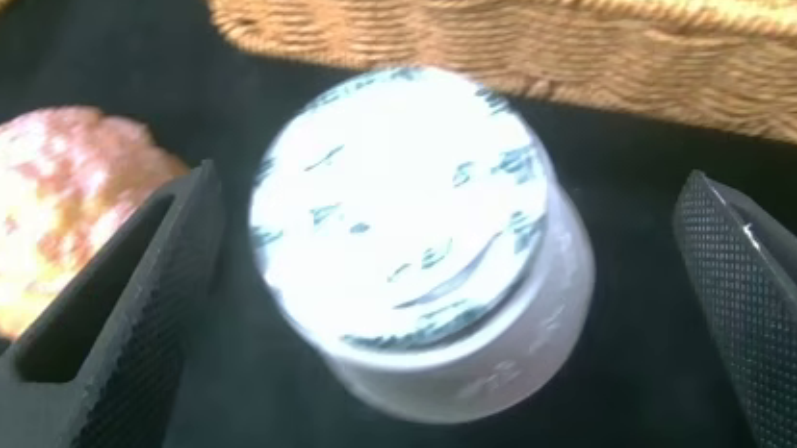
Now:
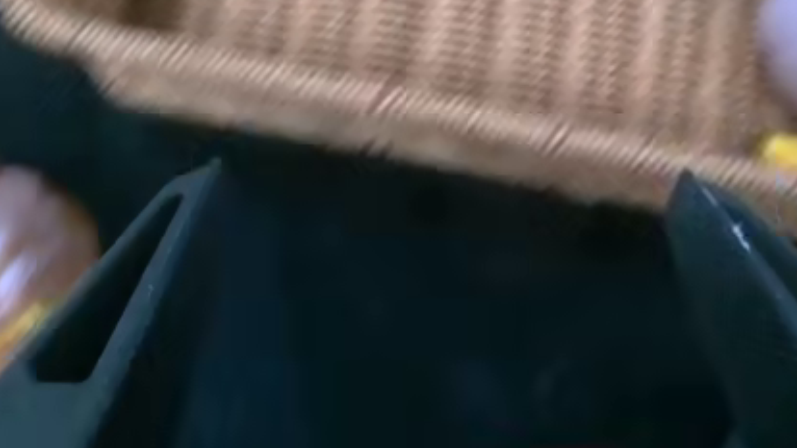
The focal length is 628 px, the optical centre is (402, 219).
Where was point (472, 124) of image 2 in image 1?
[697, 8]
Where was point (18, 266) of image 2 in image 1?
[115, 211]
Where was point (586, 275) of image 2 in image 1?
out of view
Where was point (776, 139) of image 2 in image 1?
out of view
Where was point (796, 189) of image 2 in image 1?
out of view
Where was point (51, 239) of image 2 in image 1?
[157, 185]
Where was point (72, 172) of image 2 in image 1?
[183, 127]
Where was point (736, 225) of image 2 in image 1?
on the gripper
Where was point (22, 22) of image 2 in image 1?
out of view
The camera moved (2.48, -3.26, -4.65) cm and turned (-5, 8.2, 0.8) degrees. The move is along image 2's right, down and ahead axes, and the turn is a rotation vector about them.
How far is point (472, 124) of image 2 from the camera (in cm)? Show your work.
In image 1: (697, 8)
Lens distortion: small
Corrected for the turn = (697, 8) rotated by (5, -8.2, -0.8) degrees = (598, -45)
Shift in y = -45 − 124 = -169 px
Pixels from centre = -45 − 219 = -264 px
Depth = (focal length × move down − pixels from centre × move ahead) / shift = (628 × (-3.26) − (-264) × (-4.65)) / (-169) = (-2047.28 − 1227.6) / (-169) = -3274.88 / (-169) = 19.4 cm
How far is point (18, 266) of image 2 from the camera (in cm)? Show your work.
In image 1: (115, 211)
Lens distortion: small
Corrected for the turn = (115, 211) rotated by (5, -8.2, -0.8) degrees = (-4, 158)
Shift in y = 158 − 266 = -108 px
Pixels from centre = 158 − 219 = -61 px
Depth = (focal length × move down − pixels from centre × move ahead) / shift = (628 × (-3.26) − (-61) × (-4.65)) / (-108) = (-2047.28 − 283.65) / (-108) = -2330.93 / (-108) = 21.6 cm
